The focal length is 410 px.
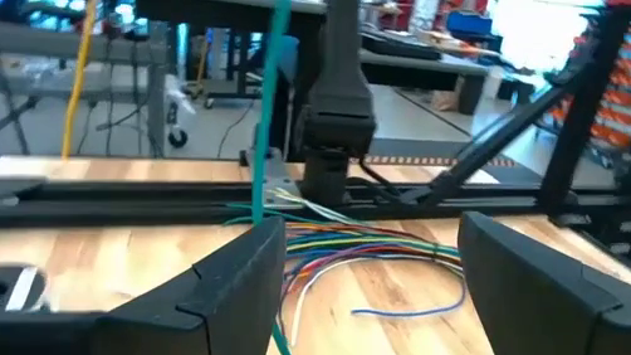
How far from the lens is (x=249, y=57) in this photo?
3.517 m

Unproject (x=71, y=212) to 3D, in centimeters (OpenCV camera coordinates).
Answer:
(-25.0, 3.5, 42.9)

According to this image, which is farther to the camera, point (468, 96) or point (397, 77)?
point (468, 96)

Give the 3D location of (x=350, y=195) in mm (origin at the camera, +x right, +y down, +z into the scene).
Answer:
(46, 24, 539)

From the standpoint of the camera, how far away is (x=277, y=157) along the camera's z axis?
0.614 metres

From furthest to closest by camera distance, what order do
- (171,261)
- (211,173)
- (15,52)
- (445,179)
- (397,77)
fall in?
(15,52) > (397,77) > (211,173) > (445,179) > (171,261)

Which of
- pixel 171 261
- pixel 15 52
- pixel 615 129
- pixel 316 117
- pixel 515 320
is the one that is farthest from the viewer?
pixel 615 129

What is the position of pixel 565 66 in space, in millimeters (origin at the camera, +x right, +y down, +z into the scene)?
(339, -151, 529)

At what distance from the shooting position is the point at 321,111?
0.452 meters

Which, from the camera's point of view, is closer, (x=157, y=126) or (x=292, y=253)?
(x=292, y=253)

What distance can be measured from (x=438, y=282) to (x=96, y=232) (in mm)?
357

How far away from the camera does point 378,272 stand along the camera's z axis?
0.426 metres

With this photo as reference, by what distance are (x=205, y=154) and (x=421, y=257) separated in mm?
2181

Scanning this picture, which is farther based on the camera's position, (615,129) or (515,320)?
(615,129)

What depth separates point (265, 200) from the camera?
19.01 inches

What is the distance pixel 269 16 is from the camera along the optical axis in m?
0.773

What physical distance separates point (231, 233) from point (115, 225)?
121 mm

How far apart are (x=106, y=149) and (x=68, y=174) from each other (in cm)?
197.5

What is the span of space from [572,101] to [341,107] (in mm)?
341

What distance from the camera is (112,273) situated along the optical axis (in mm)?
377

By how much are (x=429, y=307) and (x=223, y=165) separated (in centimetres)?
36.6

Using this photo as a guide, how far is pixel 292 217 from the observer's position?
1.564 ft

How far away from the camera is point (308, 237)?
0.451 metres
